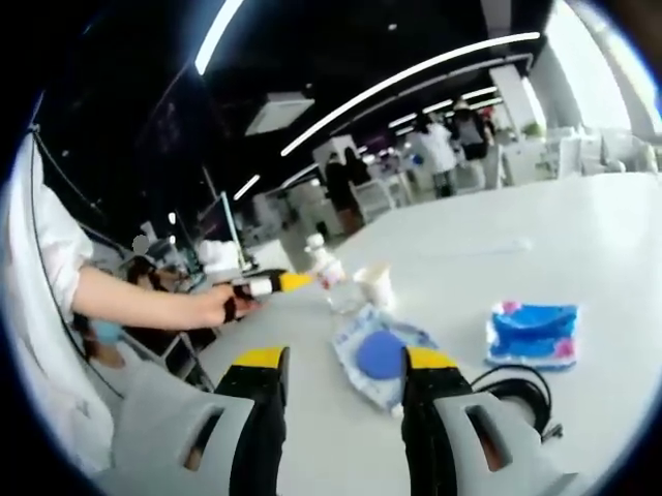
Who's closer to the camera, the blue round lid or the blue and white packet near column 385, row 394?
the blue and white packet
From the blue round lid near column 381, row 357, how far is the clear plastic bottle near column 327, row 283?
about 19.9 cm
